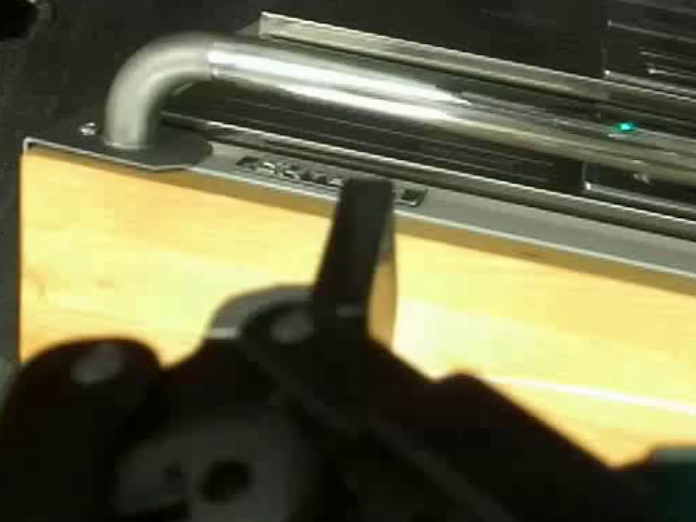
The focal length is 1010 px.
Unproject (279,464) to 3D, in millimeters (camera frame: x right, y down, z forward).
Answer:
(-7, 21, 112)

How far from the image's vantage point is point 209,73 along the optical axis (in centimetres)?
47.1

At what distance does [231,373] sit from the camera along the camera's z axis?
120 mm

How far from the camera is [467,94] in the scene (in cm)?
44.3

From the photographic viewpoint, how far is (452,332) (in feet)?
1.538

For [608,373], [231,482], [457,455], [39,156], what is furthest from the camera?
[39,156]

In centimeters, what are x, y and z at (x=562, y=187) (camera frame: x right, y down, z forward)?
(10.3, -3.5, 47.6)

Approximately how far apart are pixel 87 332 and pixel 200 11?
2.939 feet

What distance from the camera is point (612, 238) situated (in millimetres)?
456

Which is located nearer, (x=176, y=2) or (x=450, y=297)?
(x=450, y=297)

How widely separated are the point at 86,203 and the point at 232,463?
0.397 m

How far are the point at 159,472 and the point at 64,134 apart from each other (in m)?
0.410

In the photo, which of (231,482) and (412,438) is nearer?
(412,438)

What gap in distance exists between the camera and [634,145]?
43.0 cm

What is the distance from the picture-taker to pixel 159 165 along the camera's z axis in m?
0.485

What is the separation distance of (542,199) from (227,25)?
3.080 feet

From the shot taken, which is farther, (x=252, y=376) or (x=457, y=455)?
(x=252, y=376)

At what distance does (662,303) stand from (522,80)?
0.134 metres

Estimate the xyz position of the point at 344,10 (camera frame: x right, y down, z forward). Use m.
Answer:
(-0.002, -0.152, 0.611)

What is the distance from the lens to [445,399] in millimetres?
98

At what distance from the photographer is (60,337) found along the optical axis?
1.737 feet

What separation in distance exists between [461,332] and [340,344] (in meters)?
0.360

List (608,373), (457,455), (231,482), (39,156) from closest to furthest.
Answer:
1. (457,455)
2. (231,482)
3. (608,373)
4. (39,156)
